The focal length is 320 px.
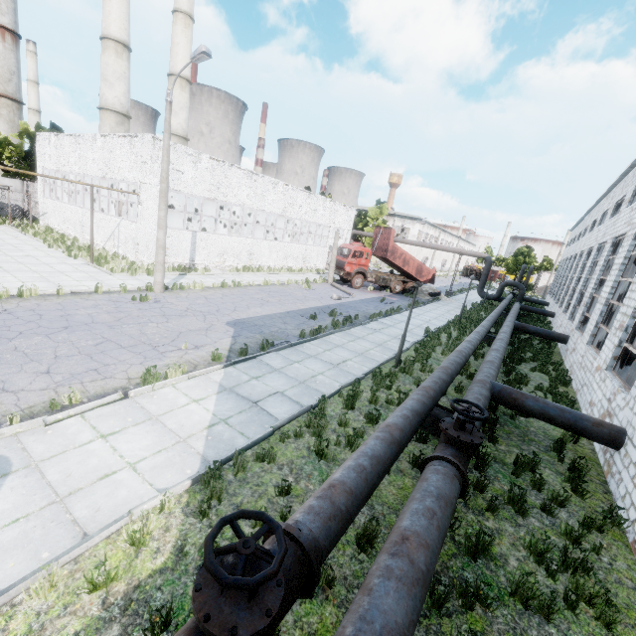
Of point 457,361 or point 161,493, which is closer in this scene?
point 161,493

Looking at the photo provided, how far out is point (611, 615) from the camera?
14.2 ft

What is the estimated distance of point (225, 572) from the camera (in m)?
2.30

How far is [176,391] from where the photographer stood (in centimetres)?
792

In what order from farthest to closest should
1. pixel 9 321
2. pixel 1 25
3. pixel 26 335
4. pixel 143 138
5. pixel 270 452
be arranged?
pixel 1 25 → pixel 143 138 → pixel 9 321 → pixel 26 335 → pixel 270 452

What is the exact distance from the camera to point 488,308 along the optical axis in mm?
31859

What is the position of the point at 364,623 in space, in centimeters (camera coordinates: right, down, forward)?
(40, 265, 276)

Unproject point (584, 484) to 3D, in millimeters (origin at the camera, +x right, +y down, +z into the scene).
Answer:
(6182, 3856, 7367)

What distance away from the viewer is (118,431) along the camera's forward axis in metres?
6.21

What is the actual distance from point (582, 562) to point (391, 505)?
2.98 metres

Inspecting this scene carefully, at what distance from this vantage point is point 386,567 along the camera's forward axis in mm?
3291

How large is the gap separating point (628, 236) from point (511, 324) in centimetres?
670

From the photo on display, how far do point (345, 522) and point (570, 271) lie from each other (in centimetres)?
3521

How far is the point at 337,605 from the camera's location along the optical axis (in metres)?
4.01

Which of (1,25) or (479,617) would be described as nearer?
(479,617)

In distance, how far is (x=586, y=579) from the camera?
5.01m

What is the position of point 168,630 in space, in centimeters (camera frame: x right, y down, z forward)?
(-163, 341, 347)

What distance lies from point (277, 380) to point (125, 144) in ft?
65.8

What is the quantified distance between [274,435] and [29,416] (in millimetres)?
4751

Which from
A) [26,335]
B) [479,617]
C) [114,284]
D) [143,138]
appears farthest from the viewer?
[143,138]

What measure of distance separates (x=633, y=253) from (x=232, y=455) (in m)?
16.6

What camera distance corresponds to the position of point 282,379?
377 inches
